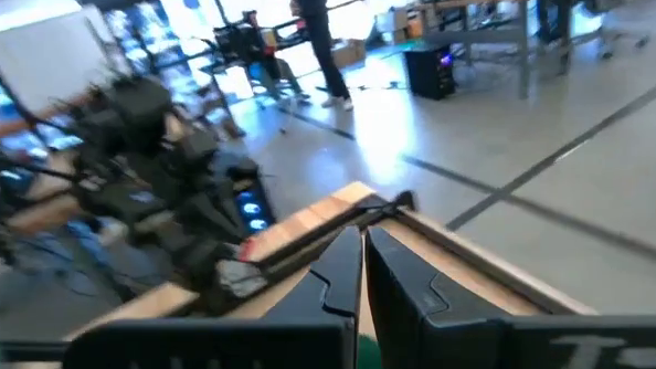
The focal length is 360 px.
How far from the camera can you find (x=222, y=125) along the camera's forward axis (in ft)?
14.42

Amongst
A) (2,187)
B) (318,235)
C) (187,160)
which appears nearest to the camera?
(187,160)

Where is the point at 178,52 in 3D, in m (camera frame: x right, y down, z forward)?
(-1.712, -1.513, 4.131)

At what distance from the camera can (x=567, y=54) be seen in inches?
131.25

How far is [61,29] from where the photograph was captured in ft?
8.91

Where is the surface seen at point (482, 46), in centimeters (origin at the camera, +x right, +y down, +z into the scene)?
(158.9, -141.6, 365.2)

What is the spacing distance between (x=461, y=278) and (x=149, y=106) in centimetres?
49.7

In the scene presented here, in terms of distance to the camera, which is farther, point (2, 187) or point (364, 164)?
point (364, 164)

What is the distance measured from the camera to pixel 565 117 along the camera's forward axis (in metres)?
2.63

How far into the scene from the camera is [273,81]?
4582mm

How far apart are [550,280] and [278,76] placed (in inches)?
152.37

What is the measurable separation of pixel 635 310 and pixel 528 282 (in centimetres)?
123.8

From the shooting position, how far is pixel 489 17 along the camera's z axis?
3378 millimetres

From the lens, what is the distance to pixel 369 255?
0.09 metres

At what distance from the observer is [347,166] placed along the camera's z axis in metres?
2.90

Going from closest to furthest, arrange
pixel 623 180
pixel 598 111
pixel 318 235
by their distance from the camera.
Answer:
1. pixel 318 235
2. pixel 623 180
3. pixel 598 111

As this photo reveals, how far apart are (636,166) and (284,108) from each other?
367.2 centimetres

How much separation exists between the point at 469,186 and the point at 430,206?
304 mm

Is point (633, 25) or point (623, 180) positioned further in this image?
point (633, 25)

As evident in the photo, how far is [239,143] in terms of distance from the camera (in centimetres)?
406.0

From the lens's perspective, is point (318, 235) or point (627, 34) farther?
point (627, 34)

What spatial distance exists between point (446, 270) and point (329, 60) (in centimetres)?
412.7

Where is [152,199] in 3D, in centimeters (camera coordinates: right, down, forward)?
(-19.3, 1.6, 39.8)
